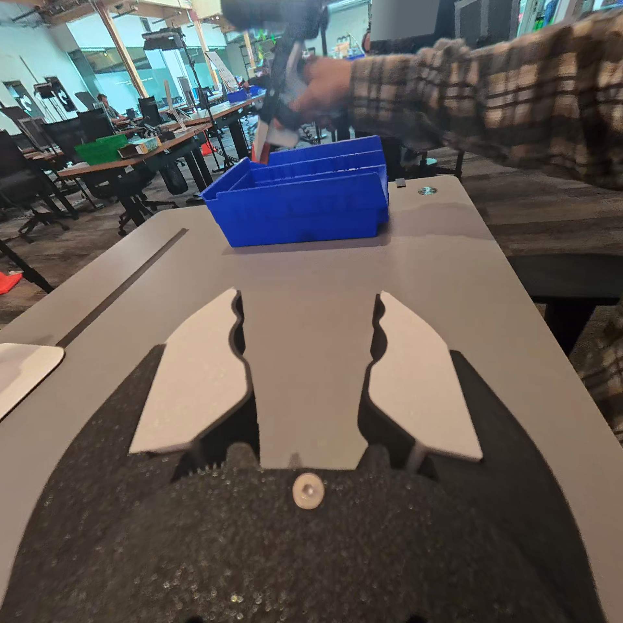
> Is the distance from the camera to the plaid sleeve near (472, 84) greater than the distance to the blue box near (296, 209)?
nope
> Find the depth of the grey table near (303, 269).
Depth: 39.6 centimetres.
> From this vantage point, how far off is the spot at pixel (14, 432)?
Depth: 27.3 centimetres.
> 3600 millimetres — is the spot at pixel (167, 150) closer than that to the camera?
yep
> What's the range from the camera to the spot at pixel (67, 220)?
It's 358.8 centimetres away.
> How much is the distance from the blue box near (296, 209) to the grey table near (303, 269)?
Estimated: 9.7 centimetres.
